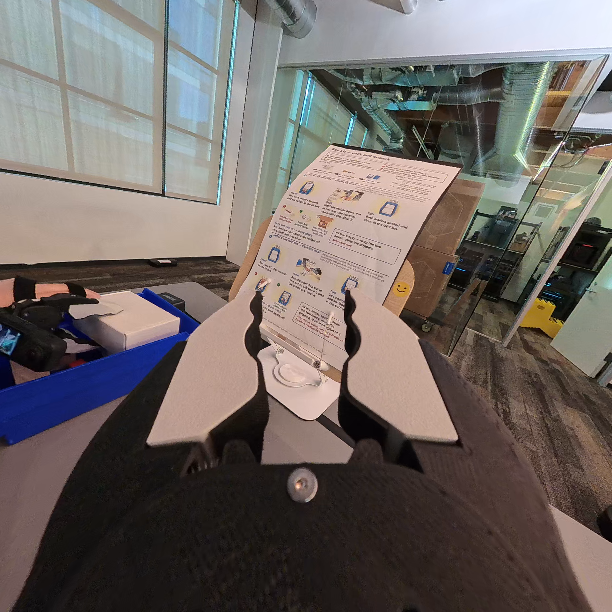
Operator: Let me know the depth of the printed instruction sheet near (x=357, y=231).
Robot: Its depth is about 0.45 m.
Operator: Ranking the surface at (x=597, y=324) and the grey bench near (x=49, y=480) by distance from the camera, which comes out farther?
Robot: I think the surface at (x=597, y=324).
Operator: Who's farther from the camera here, the surface at (x=272, y=144) or the surface at (x=76, y=117)?
Robot: The surface at (x=272, y=144) is deeper.
Operator: Please give distance of the grey bench near (x=49, y=480) from the surface at (x=272, y=144).
Robot: It comes to 3.88 m.
Operator: How far back from the lens is the surface at (x=185, y=412)?
Robot: It's roughly 0.07 m from the lens.
Operator: Of the surface at (x=33, y=571) and the surface at (x=112, y=6), which has the smaller depth?
Robot: The surface at (x=33, y=571) sits closer.
